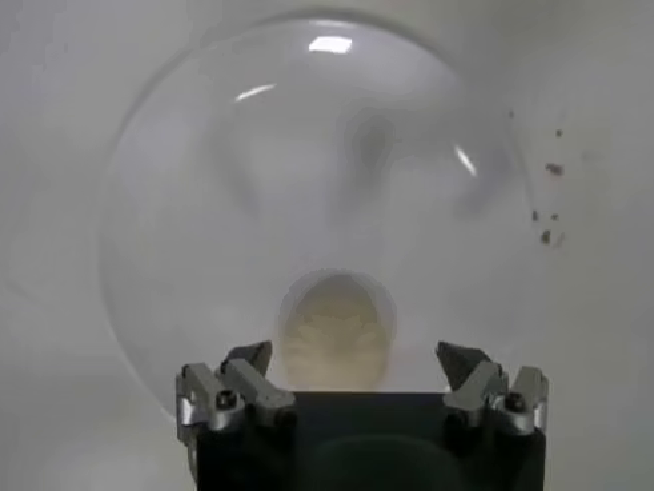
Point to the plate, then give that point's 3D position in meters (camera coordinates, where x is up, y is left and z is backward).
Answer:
(197, 174), at (0.051, 0.092, -0.314)

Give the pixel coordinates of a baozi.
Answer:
(333, 327)

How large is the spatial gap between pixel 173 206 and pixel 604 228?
0.342m

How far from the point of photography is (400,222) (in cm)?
33.5

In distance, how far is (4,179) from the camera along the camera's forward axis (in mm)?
310

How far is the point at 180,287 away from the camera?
0.319m

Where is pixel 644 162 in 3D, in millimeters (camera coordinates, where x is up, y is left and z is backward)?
(69, -264, -356)

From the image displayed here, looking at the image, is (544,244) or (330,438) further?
(544,244)

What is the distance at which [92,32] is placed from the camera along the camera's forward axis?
313 millimetres

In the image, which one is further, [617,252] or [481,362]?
[617,252]

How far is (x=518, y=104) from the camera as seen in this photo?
0.345 m

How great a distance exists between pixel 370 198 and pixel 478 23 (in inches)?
6.40

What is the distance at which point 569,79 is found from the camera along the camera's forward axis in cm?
34.8

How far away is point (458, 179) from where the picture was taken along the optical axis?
1.080 feet

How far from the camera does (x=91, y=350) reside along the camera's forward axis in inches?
12.57

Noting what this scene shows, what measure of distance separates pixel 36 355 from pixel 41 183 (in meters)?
0.123

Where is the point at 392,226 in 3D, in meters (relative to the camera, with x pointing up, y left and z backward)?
(0.015, -0.050, -0.335)

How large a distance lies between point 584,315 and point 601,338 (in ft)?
0.083

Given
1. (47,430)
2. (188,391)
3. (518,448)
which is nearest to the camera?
(518,448)
